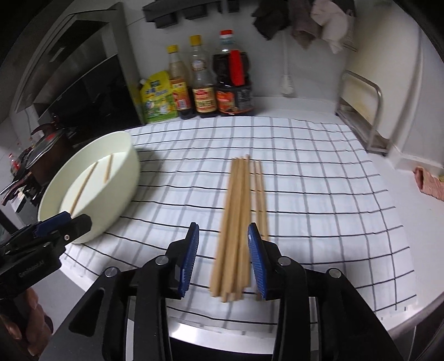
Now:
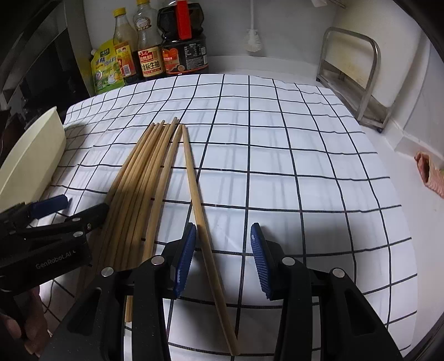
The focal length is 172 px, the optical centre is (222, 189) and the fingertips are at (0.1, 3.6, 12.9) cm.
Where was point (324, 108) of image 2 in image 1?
[344, 144]
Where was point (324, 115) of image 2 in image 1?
[344, 151]
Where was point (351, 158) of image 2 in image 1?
[362, 181]
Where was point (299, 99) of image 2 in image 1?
[327, 138]
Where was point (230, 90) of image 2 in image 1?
[279, 132]
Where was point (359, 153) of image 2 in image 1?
[367, 176]
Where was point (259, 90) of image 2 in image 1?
[299, 132]
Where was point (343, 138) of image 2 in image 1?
[357, 166]
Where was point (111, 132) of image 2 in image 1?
[191, 161]
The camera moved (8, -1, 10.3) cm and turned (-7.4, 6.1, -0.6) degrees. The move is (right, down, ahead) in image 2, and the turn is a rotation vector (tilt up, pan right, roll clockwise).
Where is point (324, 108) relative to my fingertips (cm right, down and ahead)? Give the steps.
Same point in image 1: (344, 144)
Lens distortion: too large to triangulate
Depth by eye: about 21.8 cm
Right of the camera: about 16.4 cm
Down from the camera: about -13.1 cm
From the fingertips = (right, down, depth) - fingertips = (16.4, -13.1, 21.8) - (0.1, 3.6, 12.9) = (16.3, -16.7, 8.9) cm
Between the fingers? no
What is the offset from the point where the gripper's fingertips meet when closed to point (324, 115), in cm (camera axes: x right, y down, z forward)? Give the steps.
Same point in image 1: (344, 151)
Lens distortion: too large to triangulate
Depth by eye: about 20.8 cm
Right of the camera: about 15.4 cm
Down from the camera: about -11.2 cm
From the fingertips = (right, down, depth) - fingertips = (15.4, -11.2, 20.8) - (0.1, 3.6, 12.9) = (15.3, -14.8, 7.9) cm
Between the fingers? no
